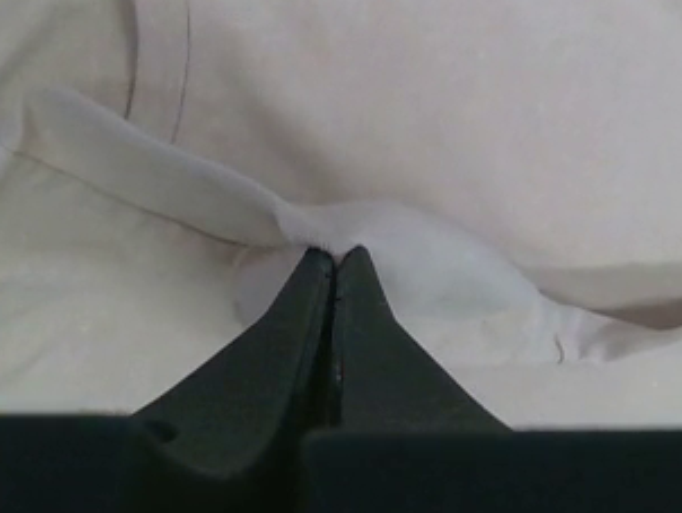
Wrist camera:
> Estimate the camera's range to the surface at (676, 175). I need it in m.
0.378 m
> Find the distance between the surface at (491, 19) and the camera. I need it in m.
0.334 m
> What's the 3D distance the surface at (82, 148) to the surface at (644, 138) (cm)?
23.0 cm
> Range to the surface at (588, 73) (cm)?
35.3 cm
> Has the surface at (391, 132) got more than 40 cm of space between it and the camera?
No
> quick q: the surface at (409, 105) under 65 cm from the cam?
Yes
